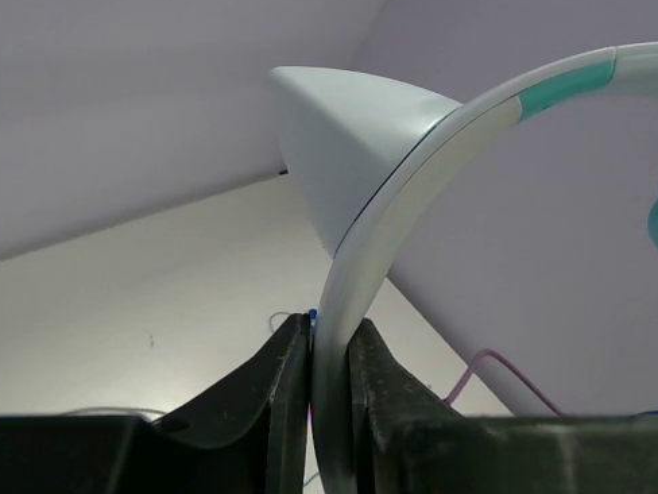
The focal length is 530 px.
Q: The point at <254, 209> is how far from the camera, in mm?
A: 963mm
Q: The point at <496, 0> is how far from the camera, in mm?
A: 748mm
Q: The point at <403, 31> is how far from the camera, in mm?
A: 849mm
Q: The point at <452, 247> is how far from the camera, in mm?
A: 912mm
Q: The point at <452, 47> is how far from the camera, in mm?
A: 808mm
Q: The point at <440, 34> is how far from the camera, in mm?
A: 814mm
